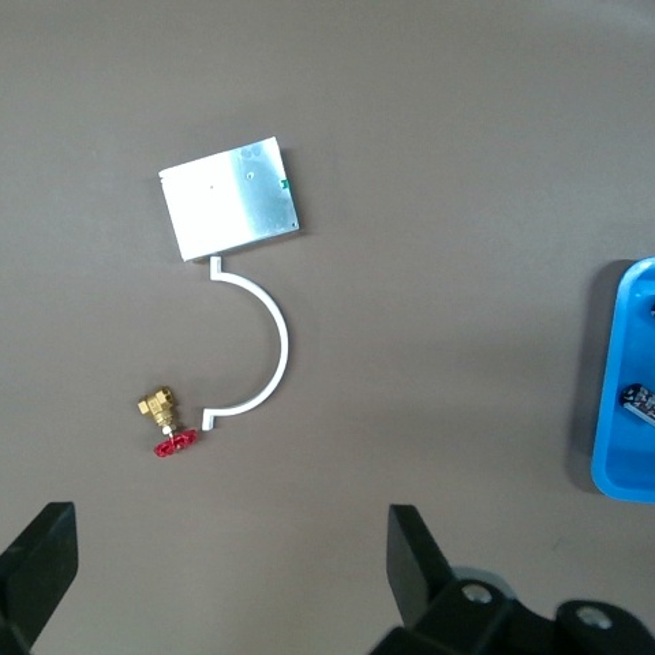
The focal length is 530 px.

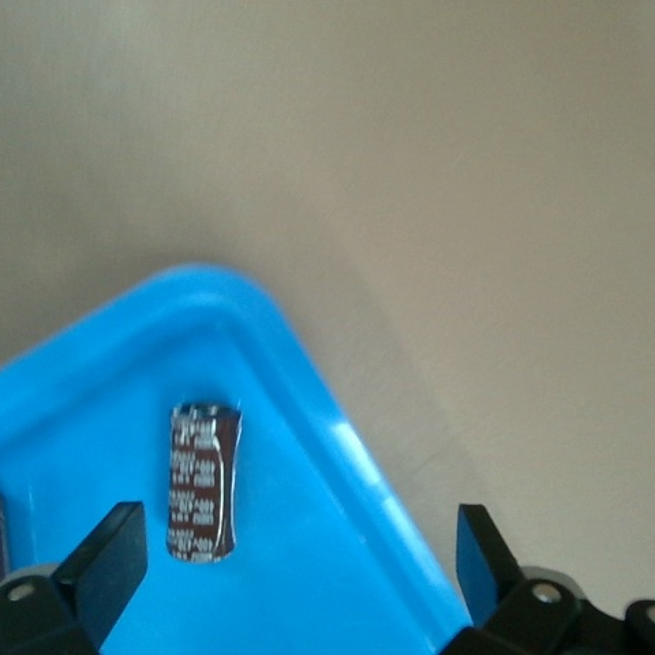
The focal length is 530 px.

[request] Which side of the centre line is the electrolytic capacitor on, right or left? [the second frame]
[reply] left
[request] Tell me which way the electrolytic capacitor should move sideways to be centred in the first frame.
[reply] left
